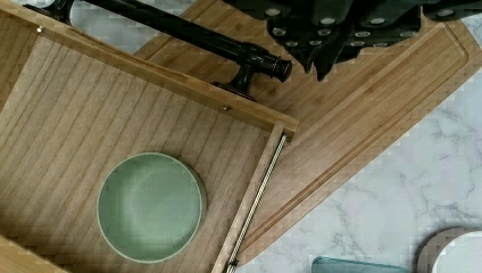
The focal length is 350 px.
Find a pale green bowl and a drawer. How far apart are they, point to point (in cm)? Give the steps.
Pale green bowl: pixel (150, 206), depth ≈ 41.5 cm
Drawer: pixel (68, 107), depth ≈ 44.2 cm
Offset in the image plane ≈ 16.2 cm
Depth offset = 44.2 - 41.5 = 2.7 cm
Straight-line distance = √(offset in the image plane² + depth offset²) = √(16.2² + 2.7²) = 16.4 cm
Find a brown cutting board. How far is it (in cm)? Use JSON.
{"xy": [364, 114], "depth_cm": 42.6}
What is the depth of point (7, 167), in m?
0.441
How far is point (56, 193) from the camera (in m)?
0.430
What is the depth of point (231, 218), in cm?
40.8
